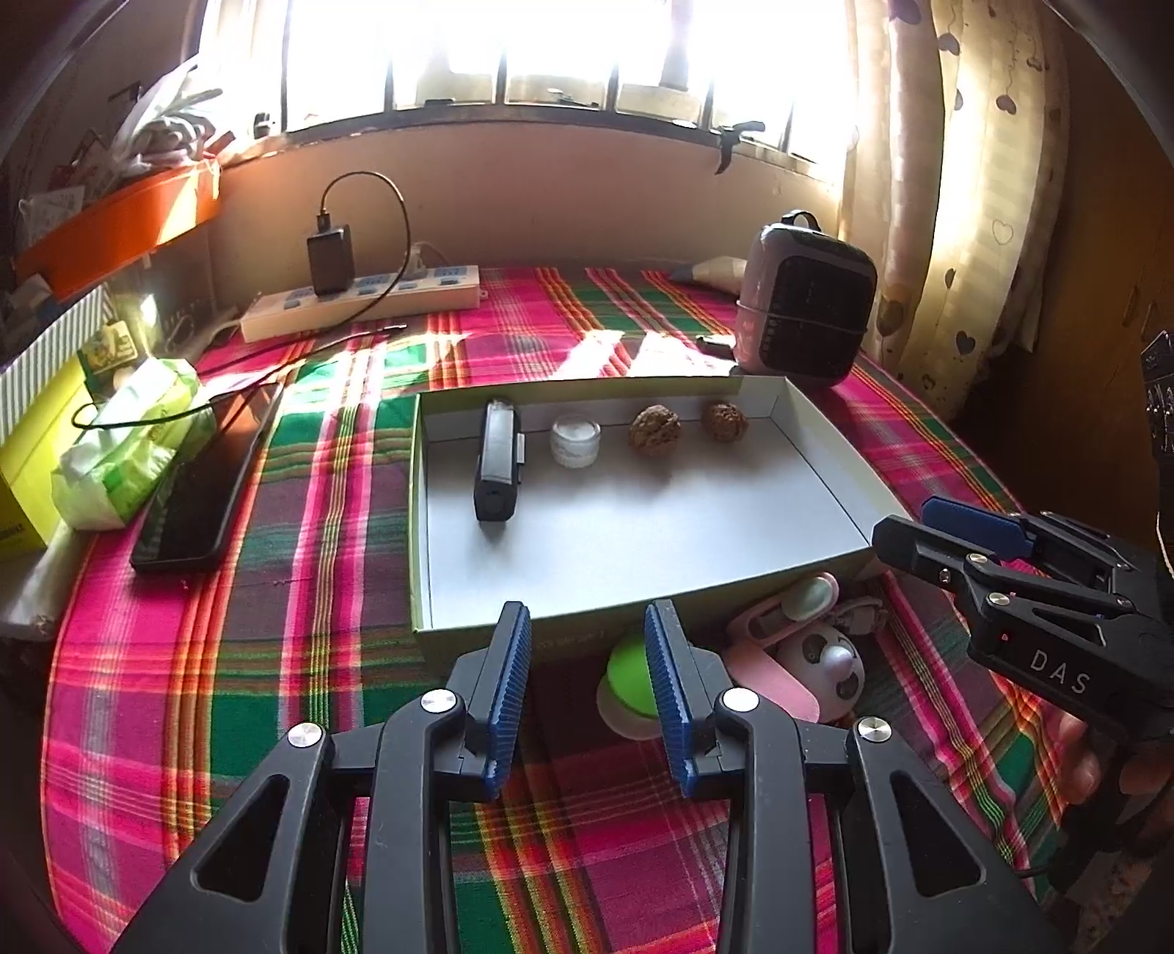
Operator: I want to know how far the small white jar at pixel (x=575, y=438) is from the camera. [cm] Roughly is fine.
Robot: Roughly 24 cm.
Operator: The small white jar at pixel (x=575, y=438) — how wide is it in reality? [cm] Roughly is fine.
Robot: Roughly 3 cm.
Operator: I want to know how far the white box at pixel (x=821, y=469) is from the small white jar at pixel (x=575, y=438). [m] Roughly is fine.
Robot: Roughly 0.16 m.
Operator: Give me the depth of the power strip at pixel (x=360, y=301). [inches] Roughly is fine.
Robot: Roughly 14 in.
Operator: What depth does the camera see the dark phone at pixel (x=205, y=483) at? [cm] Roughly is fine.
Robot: Roughly 20 cm.
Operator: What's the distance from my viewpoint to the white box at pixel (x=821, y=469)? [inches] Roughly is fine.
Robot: Roughly 10 in.
